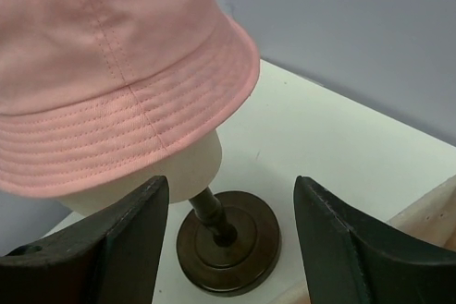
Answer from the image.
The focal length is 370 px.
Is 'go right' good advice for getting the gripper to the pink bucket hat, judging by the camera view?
No.
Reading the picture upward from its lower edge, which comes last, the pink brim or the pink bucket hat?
The pink bucket hat.
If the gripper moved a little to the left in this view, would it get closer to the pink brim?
Yes.
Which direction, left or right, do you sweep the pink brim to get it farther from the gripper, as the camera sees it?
Left.
